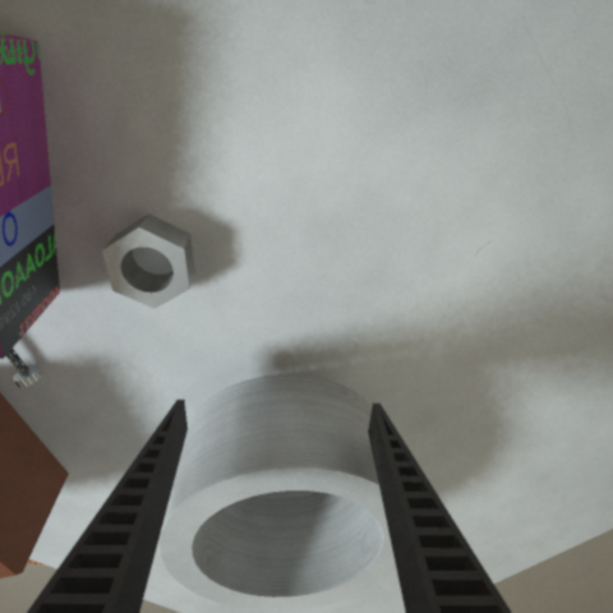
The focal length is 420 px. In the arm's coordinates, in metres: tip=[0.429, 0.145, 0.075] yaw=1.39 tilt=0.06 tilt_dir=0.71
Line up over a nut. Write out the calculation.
Nut: at (141, 279)
Spot straight below the gripper: (277, 368)
Gap right in the picture: about -0.048 m
Gap up in the picture: about 0.046 m
Picture right, in the arm's axes = (cos(yaw), sin(yaw)) = (cos(1.39), sin(1.39)) = (0.180, 0.984)
Picture up, in the arm's axes = (-sin(yaw), cos(yaw)) = (-0.984, 0.180)
Move = gap right * picture right + gap up * picture up = -0.048 * (0.180, 0.984) + 0.046 * (-0.984, 0.180) = (-0.054, -0.039) m
New position = tip + move = (0.429, 0.145) + (-0.054, -0.039) = (0.375, 0.106) m
Distance to move = sqrt((-0.054)^2 + (-0.039)^2) = 0.067 m
Lined up before the move (within 0.02 m)? 0.067 >= 0.02, so no
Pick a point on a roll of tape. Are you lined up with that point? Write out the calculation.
Roll of tape: at (277, 533)
Spot straight below the gripper: (277, 368)
Gap right in the picture: about 0.002 m
Gap up in the picture: about -0.090 m
Picture right, in the arm's axes = (cos(yaw), sin(yaw)) = (cos(1.39), sin(1.39)) = (0.180, 0.984)
Picture up, in the arm's axes = (-sin(yaw), cos(yaw)) = (-0.984, 0.180)
Move = gap right * picture right + gap up * picture up = 0.002 * (0.180, 0.984) + (-0.090) * (-0.984, 0.180) = (0.089, -0.014) m
New position = tip + move = (0.429, 0.145) + (0.089, -0.014) = (0.518, 0.131) m
Distance to move = sqrt(0.089^2 + (-0.014)^2) = 0.090 m
Lined up (within 0.02 m)? 0.090 >= 0.02, so no
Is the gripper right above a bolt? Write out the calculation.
Bolt: at (24, 370)
Spot straight below the gripper: (277, 368)
Gap right in the picture: about -0.099 m
Gap up in the picture: about 0.004 m
Picture right, in the arm's axes = (cos(yaw), sin(yaw)) = (cos(1.39), sin(1.39)) = (0.180, 0.984)
Picture up, in the arm's axes = (-sin(yaw), cos(yaw)) = (-0.984, 0.180)
Move = gap right * picture right + gap up * picture up = -0.099 * (0.180, 0.984) + 0.004 * (-0.984, 0.180) = (-0.022, -0.097) m
New position = tip + move = (0.429, 0.145) + (-0.022, -0.097) = (0.407, 0.048) m
Distance to move = sqrt((-0.022)^2 + (-0.097)^2) = 0.099 m
Lined up (within 0.02 m)? 0.099 >= 0.02, so no
